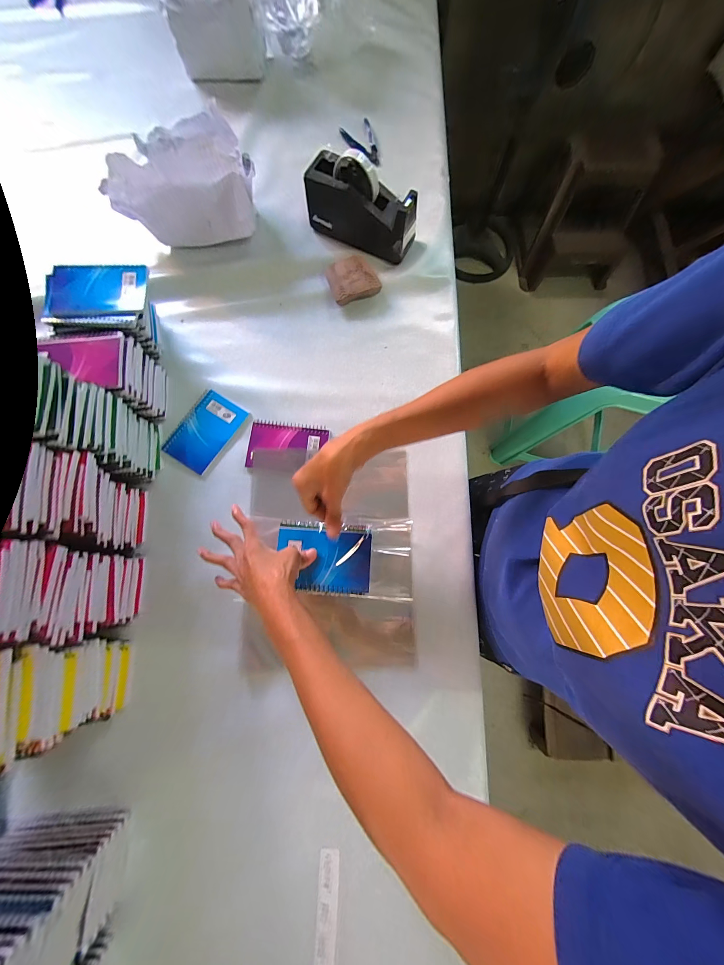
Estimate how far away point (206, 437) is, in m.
0.521
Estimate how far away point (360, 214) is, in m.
0.533
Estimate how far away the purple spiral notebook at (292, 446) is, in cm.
51.9
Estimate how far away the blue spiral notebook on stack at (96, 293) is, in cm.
46.2
